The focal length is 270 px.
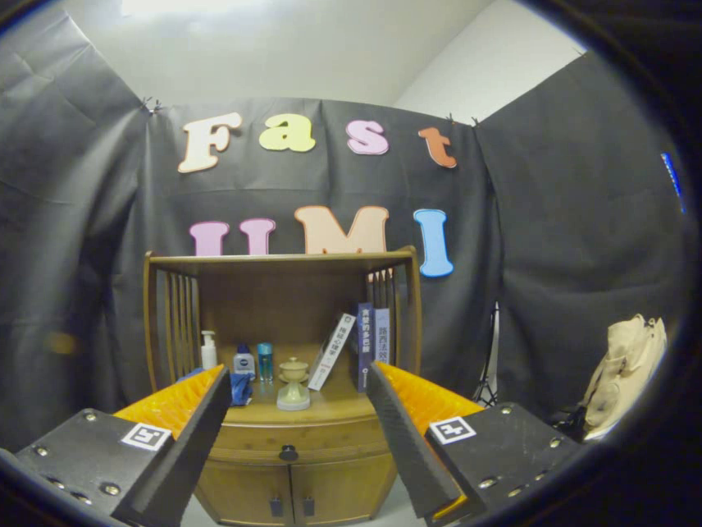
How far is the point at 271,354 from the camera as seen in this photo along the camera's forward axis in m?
0.693

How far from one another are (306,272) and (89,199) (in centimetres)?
78.0

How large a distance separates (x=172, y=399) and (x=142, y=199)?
1062 mm

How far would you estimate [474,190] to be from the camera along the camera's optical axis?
1.190 metres

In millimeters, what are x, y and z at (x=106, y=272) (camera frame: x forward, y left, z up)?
(637, 829, -37)

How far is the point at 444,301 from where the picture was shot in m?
1.019

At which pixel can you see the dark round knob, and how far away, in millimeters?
(288,452), 402 millimeters

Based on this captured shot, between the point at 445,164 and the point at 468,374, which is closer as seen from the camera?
the point at 468,374

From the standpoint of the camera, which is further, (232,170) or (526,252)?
(526,252)

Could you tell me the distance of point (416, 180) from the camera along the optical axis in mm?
1123

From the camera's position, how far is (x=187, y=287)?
2.053 ft

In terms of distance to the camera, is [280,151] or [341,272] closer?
[341,272]

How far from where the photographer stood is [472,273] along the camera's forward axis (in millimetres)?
1065

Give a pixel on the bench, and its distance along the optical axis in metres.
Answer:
[334,409], 0.516 metres

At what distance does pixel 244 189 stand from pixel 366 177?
0.488m

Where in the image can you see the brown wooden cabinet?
[293,484]

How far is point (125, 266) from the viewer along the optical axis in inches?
27.06

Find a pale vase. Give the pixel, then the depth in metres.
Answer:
(293, 386), 0.545 metres

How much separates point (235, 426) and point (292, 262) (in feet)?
1.329

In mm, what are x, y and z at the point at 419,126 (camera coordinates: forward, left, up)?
(1259, -412, 840)

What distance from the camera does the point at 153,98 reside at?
92.6cm
